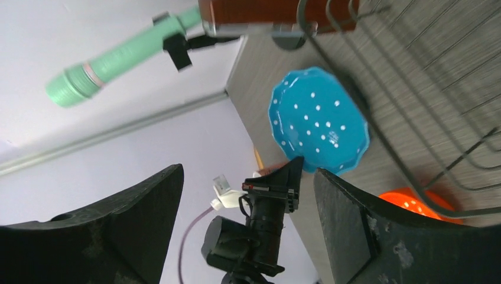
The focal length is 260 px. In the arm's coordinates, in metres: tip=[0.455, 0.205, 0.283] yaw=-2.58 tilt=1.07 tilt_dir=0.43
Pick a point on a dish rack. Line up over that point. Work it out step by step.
Dish rack: at (432, 69)
Spot straight below the gripper: (491, 69)
Error right in the picture ≈ -0.048 m
Error up in the picture ≈ -0.023 m
Picture right, in the arm's axes = (cos(yaw), sin(yaw)) = (cos(-2.58), sin(-2.58)) = (-0.846, -0.533)
Picture up, in the arm's axes = (-sin(yaw), cos(yaw)) = (0.533, -0.846)
Move = error right × picture right + error up × picture up = -0.048 × (-0.846, -0.533) + (-0.023) × (0.533, -0.846) = (0.028, 0.045) m
Target = tip + move = (0.455, 0.205) + (0.028, 0.045) = (0.483, 0.250) m
Length of the move = √(0.028² + 0.045²) = 0.053 m
Lined up to begin with (within 0.02 m)? 0.053 ≥ 0.02, so no
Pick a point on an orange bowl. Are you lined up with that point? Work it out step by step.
Orange bowl: at (400, 196)
Spot straight below the gripper: (491, 69)
Error right in the picture ≈ 0.015 m (measured in the arm's xy plane; from this camera angle, the point appears left of the landing spot)
Error up in the picture ≈ -0.161 m
Picture right, in the arm's axes = (cos(yaw), sin(yaw)) = (cos(-2.58), sin(-2.58)) = (-0.846, -0.533)
Picture up, in the arm's axes = (-sin(yaw), cos(yaw)) = (0.533, -0.846)
Move = error right × picture right + error up × picture up = 0.015 × (-0.846, -0.533) + (-0.161) × (0.533, -0.846) = (-0.099, 0.128) m
Target = tip + move = (0.455, 0.205) + (-0.099, 0.128) = (0.356, 0.333) m
Length of the move = √((-0.099)² + 0.128²) = 0.162 m
Lined up (within 0.02 m)? 0.162 ≥ 0.02, so no
